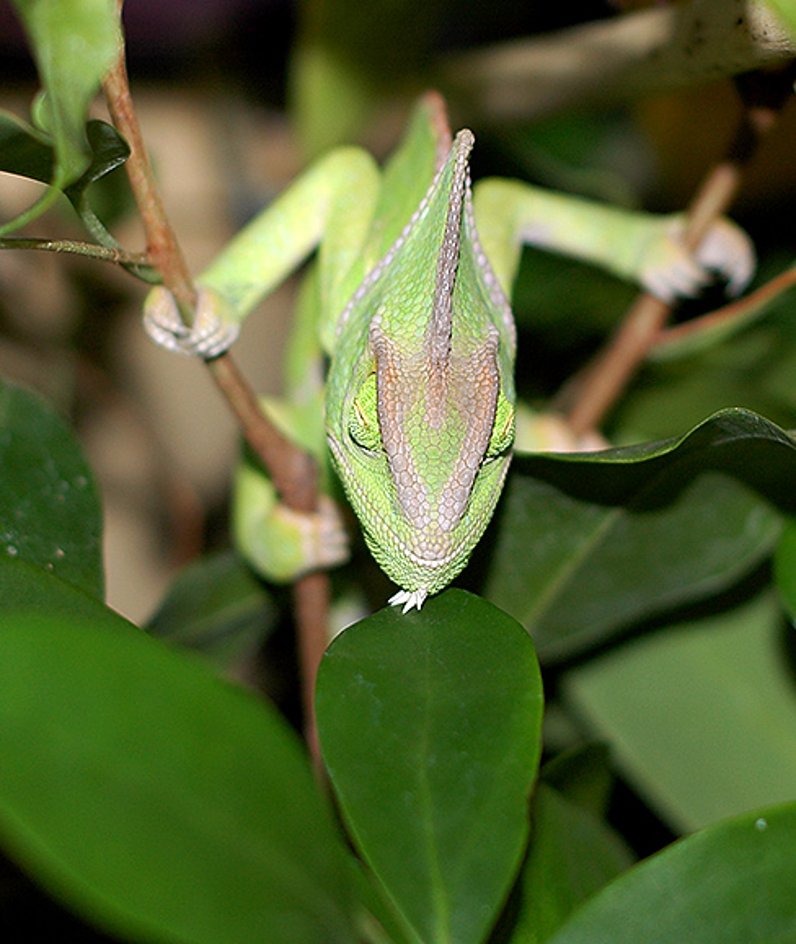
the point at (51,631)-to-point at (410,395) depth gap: 2.1 inches
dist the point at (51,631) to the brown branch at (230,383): 3.3 inches
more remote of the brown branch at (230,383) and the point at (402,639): the brown branch at (230,383)
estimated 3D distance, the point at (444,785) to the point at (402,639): 0.9 inches
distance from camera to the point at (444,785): 8.1 inches
